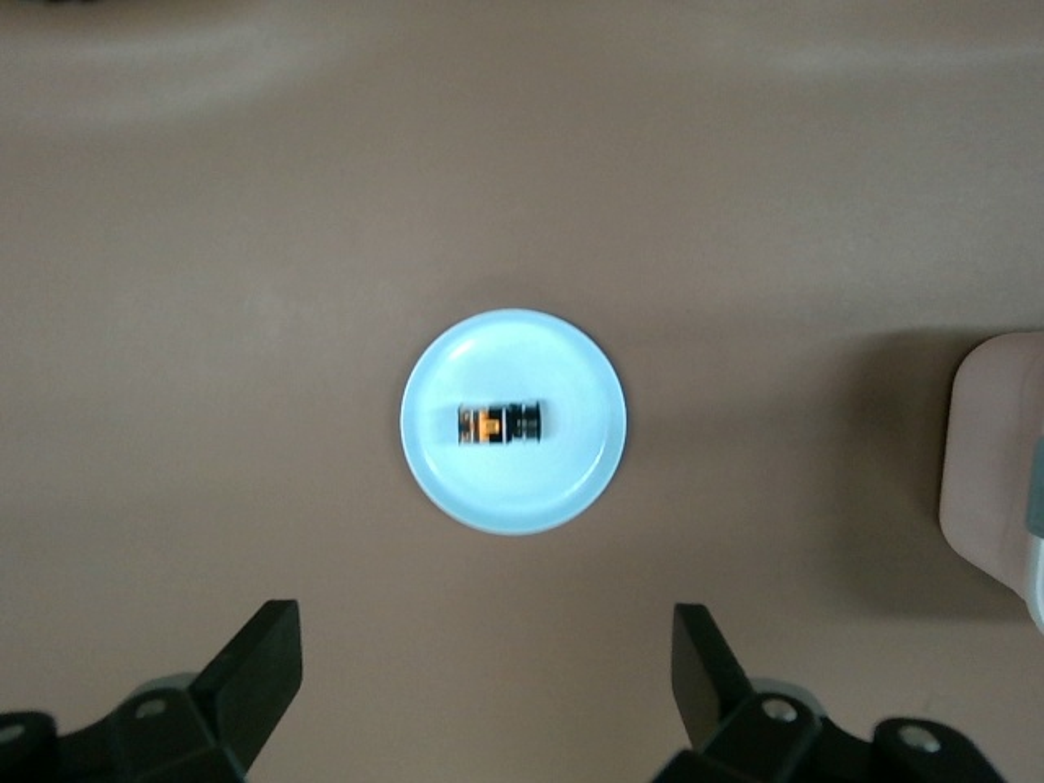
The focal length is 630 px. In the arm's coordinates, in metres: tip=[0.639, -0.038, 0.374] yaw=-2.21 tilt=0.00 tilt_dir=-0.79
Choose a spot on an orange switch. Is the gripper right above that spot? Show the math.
Orange switch: pixel (503, 424)
Going straight down, the gripper lands at: (515, 437)
Offset right in the picture ≈ -0.010 m
Offset up in the picture ≈ 0.011 m
Picture right, in the arm's axes = (cos(yaw), sin(yaw)) = (cos(-2.21), sin(-2.21)) = (-0.597, -0.803)
Picture up, in the arm's axes = (-sin(yaw), cos(yaw)) = (0.803, -0.597)
Move = offset right × picture right + offset up × picture up = -0.010 × (-0.597, -0.803) + 0.011 × (0.803, -0.597) = (0.015, 0.001) m
Goal = tip + move = (0.639, -0.038) + (0.015, 0.001) = (0.654, -0.037) m
Length of the move = √(0.015² + 0.001²) = 0.015 m
Lined up (within 0.02 m)? 0.015 < 0.02, so yes
